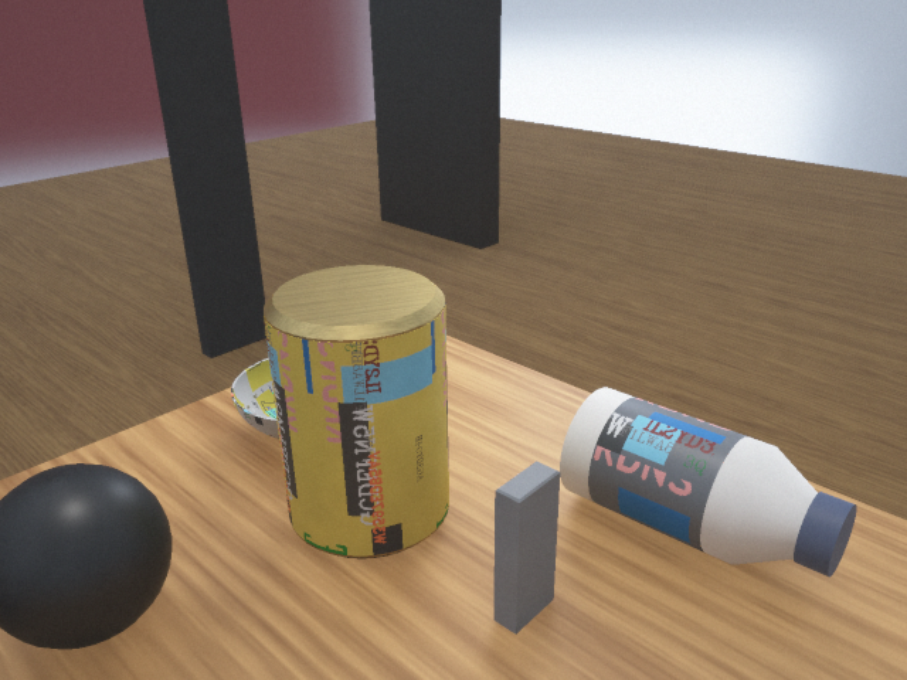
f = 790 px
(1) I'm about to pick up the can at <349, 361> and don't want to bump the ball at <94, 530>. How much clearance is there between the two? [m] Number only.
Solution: 0.051
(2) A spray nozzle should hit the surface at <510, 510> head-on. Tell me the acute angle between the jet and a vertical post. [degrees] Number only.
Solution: 90
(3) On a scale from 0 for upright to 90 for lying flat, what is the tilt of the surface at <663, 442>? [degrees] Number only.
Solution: 60
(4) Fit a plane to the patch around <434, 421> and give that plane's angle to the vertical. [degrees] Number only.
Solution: 0
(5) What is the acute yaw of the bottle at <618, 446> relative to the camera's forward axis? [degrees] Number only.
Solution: 49
